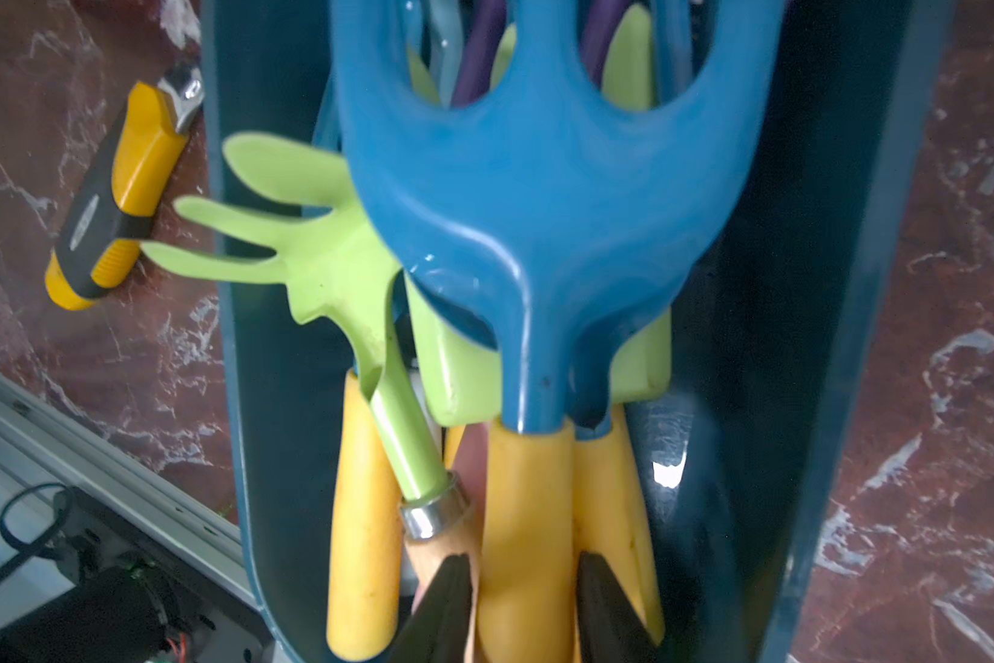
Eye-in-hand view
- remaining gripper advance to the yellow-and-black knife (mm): 149
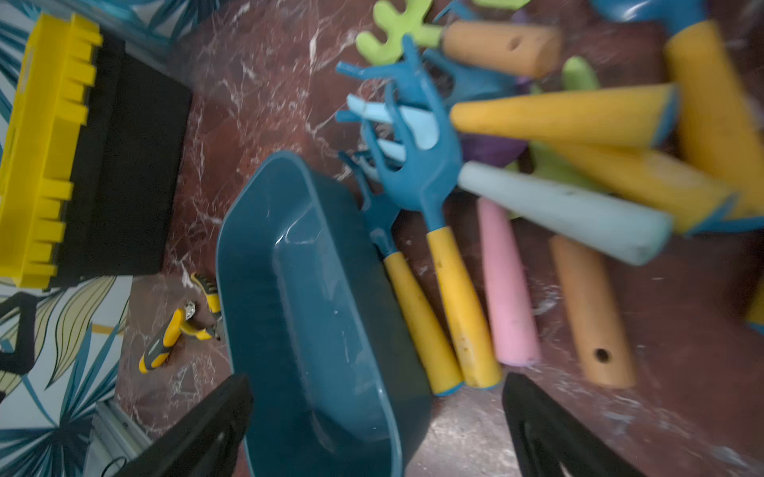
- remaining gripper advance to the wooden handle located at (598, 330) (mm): 48
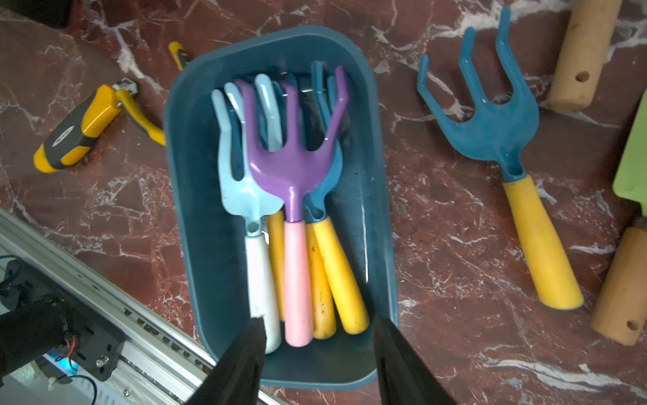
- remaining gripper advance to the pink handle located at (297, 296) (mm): 76
